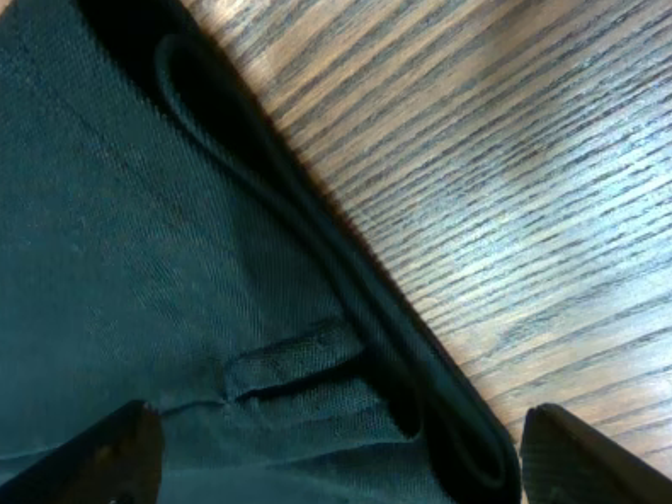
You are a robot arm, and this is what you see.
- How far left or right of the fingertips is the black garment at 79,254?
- With respect to the gripper tips, the lateral displacement of the black garment at 79,254 is 6.5 cm left.
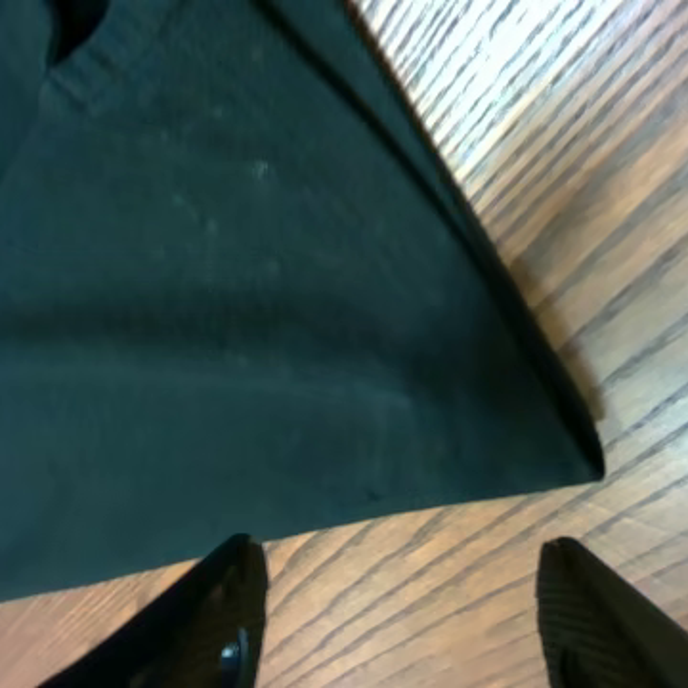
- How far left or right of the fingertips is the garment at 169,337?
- With respect to the gripper tips, the lateral displacement of the garment at 169,337 is 6.3 cm left.
